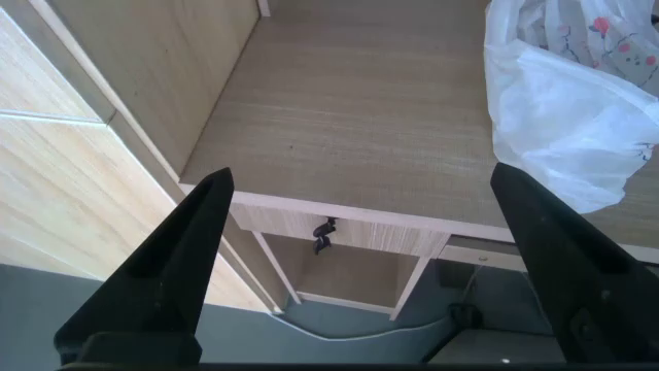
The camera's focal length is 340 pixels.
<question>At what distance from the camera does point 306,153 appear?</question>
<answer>Point 306,153 sits about 397 mm away.</answer>
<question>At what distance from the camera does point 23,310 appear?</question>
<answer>Point 23,310 sits about 1040 mm away.</answer>
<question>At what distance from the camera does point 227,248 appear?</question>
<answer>Point 227,248 sits about 553 mm away.</answer>
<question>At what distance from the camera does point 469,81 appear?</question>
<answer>Point 469,81 sits about 451 mm away.</answer>
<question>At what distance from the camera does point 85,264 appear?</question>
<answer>Point 85,264 sits about 720 mm away.</answer>
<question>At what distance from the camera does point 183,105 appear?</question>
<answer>Point 183,105 sits about 376 mm away.</answer>
